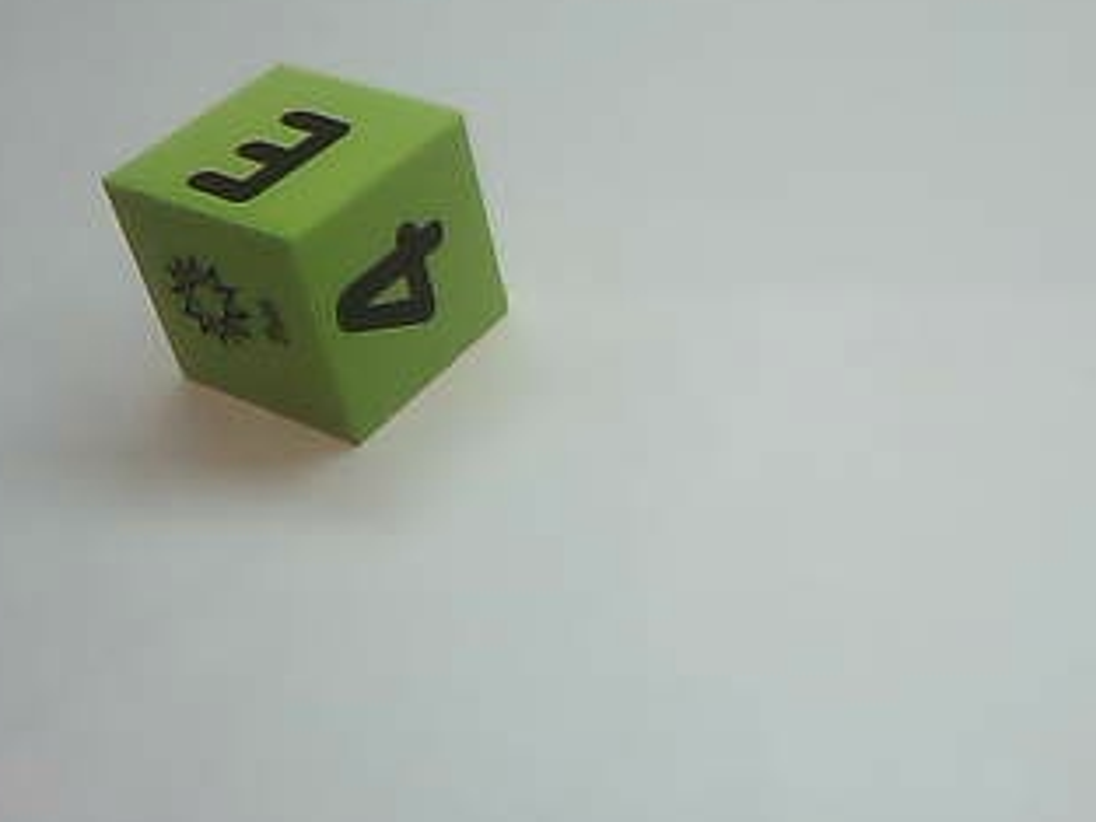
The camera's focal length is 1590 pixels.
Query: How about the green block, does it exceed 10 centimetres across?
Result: No.
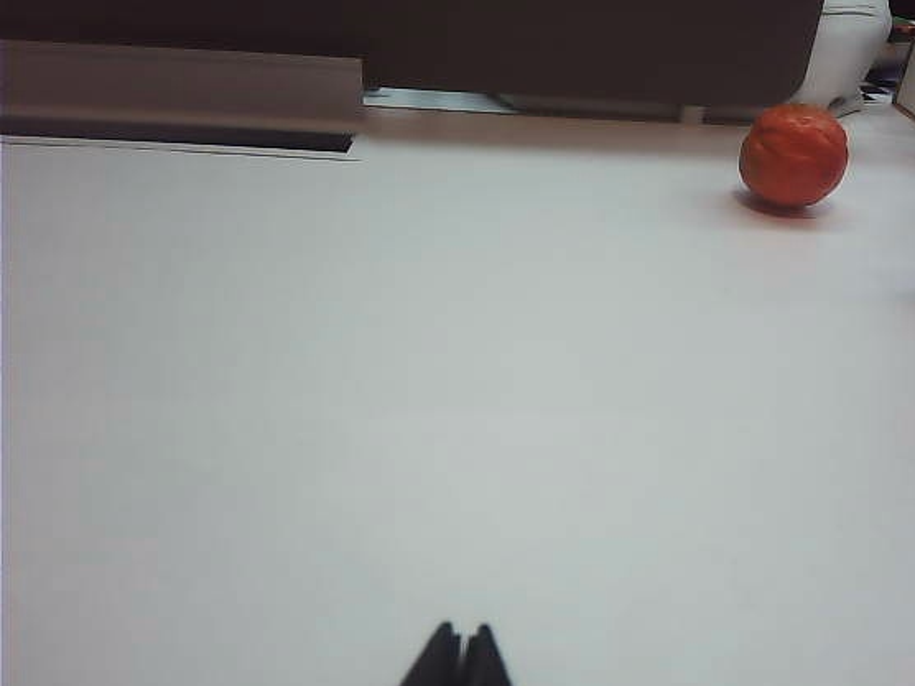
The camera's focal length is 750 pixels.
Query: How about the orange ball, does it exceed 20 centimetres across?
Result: No.
